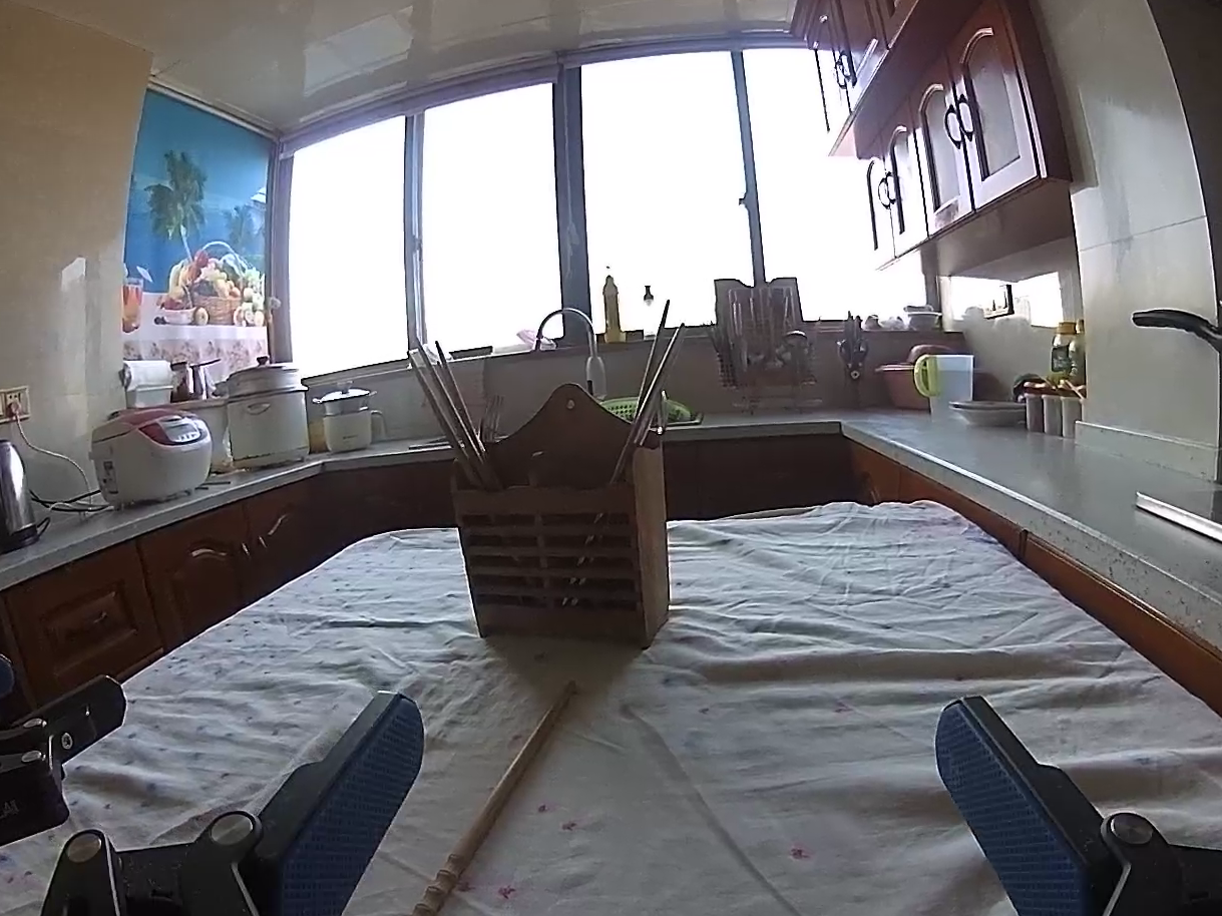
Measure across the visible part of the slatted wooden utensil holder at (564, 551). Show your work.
True span ~ 19.1 cm
Opposite edges: (554, 392), (565, 637)
Span in the image = sqrt((565 - 554)**2 + (637 - 392)**2) = 245 px
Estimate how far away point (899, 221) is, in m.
1.561
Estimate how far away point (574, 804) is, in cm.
26.1
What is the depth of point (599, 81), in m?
1.941
